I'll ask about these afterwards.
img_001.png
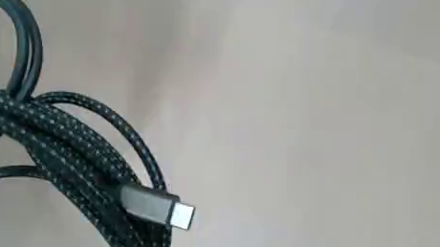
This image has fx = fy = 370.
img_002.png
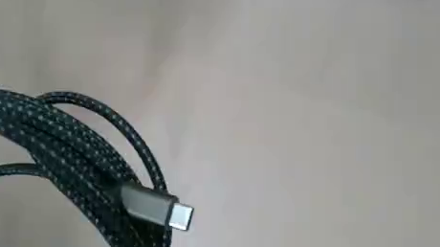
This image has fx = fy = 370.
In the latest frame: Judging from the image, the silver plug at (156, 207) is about 2.5 cm long.
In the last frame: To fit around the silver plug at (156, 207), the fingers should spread 1.0 cm.
